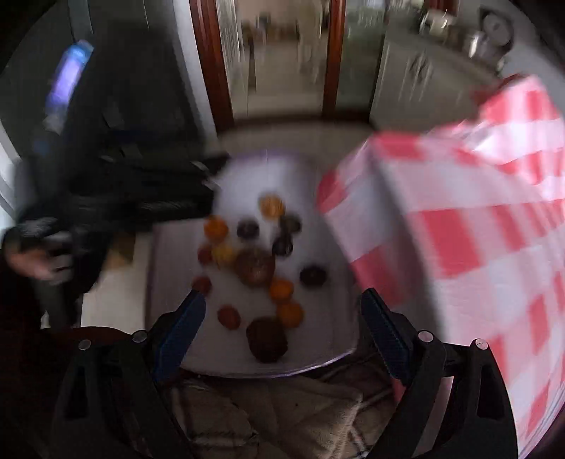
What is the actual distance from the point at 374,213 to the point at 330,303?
7.47 inches

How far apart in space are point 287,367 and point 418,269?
24.3 centimetres

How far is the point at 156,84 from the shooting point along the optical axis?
0.852 metres

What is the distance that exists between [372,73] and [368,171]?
4.863 ft

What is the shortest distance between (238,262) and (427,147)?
0.302m

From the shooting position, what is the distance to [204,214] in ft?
0.449

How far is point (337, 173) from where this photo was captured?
21.5 centimetres

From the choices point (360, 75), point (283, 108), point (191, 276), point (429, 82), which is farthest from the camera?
point (283, 108)

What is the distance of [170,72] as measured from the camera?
83.3cm

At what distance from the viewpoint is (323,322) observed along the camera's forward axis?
0.314 m

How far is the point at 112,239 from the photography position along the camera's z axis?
0.087 meters

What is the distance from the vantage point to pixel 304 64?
197.6 cm

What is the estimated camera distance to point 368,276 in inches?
7.23

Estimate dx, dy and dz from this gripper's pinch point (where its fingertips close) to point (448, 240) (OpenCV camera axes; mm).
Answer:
(131, -32, 7)

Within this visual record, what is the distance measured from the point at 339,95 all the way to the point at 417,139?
1405 mm

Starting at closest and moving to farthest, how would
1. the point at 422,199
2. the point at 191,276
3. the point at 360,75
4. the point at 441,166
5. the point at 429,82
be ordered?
the point at 422,199 → the point at 441,166 → the point at 191,276 → the point at 429,82 → the point at 360,75

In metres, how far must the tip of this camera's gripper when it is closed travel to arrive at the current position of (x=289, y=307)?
0.198

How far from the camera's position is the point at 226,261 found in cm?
36.1

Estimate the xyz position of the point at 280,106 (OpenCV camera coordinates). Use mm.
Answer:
(-19, -1011, 1516)

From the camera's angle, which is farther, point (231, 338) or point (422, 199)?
point (231, 338)

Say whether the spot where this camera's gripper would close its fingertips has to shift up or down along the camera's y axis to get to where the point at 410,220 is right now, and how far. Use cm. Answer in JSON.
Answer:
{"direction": "up", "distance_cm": 4.7}

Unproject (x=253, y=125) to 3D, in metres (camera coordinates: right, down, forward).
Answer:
(-0.211, -0.767, 1.391)

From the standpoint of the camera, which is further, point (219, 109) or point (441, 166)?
point (219, 109)

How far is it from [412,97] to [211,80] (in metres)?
1.130

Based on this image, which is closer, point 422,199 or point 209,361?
point 422,199

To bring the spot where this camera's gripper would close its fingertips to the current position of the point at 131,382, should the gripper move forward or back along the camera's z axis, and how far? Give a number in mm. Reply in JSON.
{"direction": "back", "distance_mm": 87}

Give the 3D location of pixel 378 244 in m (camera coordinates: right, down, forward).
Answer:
(0.083, 0.009, 0.177)
